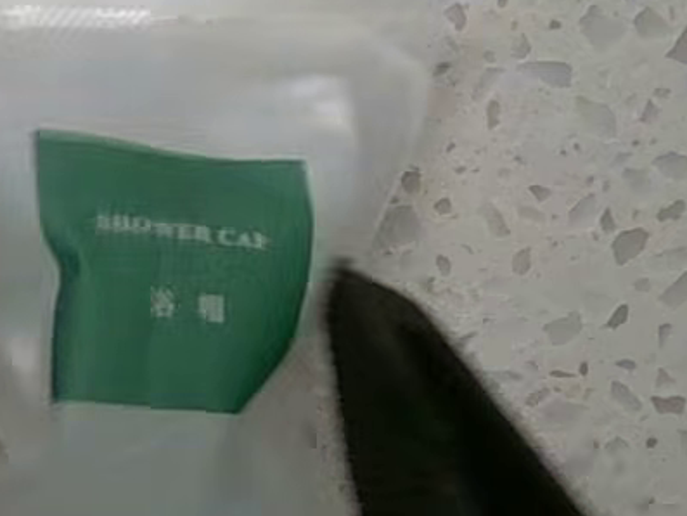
| measured depth of the squarish white pouch near (144, 421) | 106 millimeters. |
| distance camera to pixel (672, 362) | 159 millimeters. |
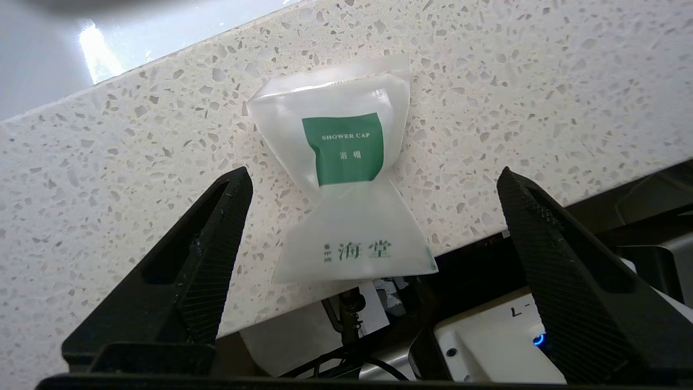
| measured depth of pixel (62, 332) | 169 millimeters. |
| distance camera to the speckled counter near (109, 190) | 157 millimeters. |
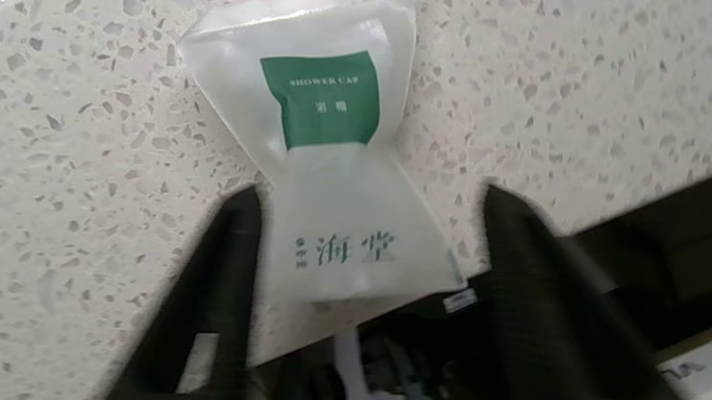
| measured depth of the pouch near (336, 161) | 150 millimeters. |
| distance camera to pixel (159, 62) | 181 millimeters. |
